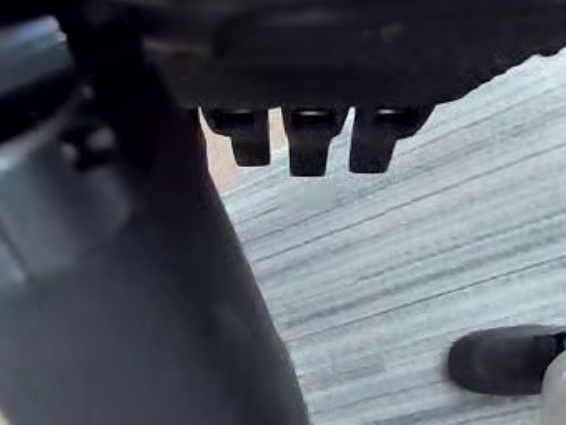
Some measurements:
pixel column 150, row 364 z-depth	6 centimeters
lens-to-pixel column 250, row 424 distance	7 centimeters
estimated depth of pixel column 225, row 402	6 centimeters
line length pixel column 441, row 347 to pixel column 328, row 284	15 centimeters
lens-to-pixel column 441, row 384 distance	56 centimeters
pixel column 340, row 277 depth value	64 centimeters
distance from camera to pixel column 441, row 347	57 centimeters
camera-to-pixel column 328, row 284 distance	64 centimeters
